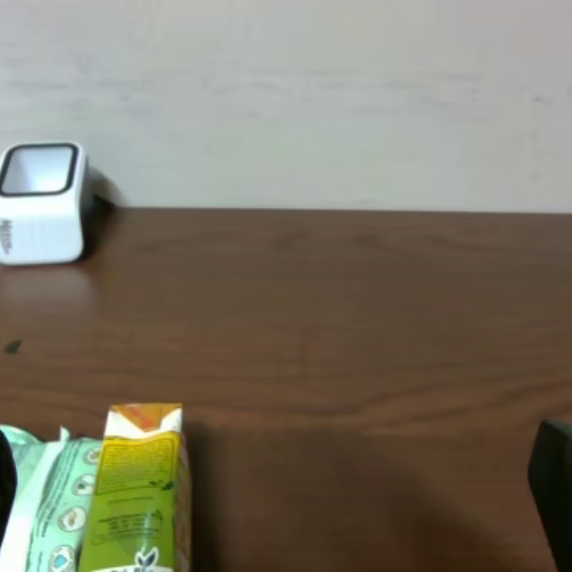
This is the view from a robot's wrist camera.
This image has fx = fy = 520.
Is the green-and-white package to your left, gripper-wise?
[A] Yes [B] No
A
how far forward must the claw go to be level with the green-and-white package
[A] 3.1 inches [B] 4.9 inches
B
